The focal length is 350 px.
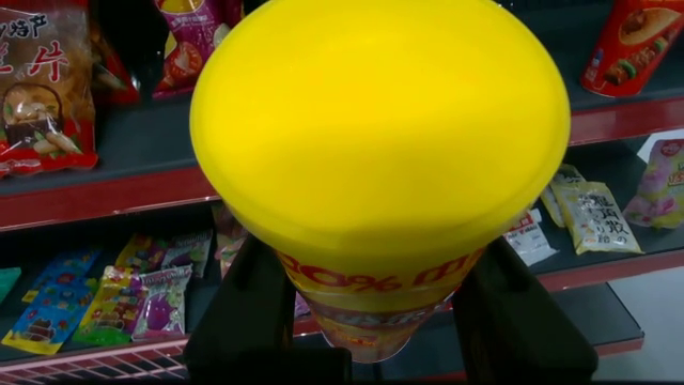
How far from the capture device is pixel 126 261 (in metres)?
0.792

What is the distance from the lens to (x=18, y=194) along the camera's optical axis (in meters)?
0.379

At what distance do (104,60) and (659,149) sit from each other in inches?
39.06

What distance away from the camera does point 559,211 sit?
0.798 metres

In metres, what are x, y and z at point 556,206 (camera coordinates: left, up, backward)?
(-0.500, -0.012, -0.805)

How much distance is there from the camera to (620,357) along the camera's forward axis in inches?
40.85

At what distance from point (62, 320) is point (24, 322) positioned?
0.077m

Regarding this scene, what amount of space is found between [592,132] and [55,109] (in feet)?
2.040

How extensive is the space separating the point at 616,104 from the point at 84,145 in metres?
0.616

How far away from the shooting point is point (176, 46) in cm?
46.7

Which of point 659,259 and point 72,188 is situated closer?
point 72,188

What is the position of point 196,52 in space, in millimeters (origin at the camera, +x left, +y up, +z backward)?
(197, 200, -462)

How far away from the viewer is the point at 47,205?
15.08 inches

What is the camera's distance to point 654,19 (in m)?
0.360

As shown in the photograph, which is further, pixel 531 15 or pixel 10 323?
pixel 10 323

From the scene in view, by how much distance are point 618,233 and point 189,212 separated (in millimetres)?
995

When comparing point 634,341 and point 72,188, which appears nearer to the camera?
point 72,188

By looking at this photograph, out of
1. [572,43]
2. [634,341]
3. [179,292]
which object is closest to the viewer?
[572,43]

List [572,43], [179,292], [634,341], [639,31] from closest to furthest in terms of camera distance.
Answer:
[639,31] → [572,43] → [179,292] → [634,341]

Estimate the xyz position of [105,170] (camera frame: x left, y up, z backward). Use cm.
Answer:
(26.5, 3.5, -38.4)

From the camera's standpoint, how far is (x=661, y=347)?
3.508 feet

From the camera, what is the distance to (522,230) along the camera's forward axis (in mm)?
743

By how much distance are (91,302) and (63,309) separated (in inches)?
2.24
